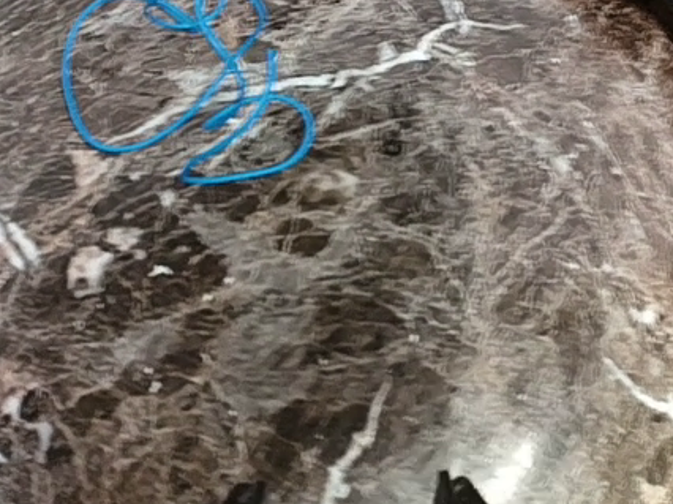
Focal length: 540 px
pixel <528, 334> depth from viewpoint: 0.192 metres
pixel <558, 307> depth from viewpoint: 0.201 metres
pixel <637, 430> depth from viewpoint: 0.189 metres
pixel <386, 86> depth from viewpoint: 0.221 metres
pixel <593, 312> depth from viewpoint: 0.206 metres
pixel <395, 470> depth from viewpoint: 0.157 metres
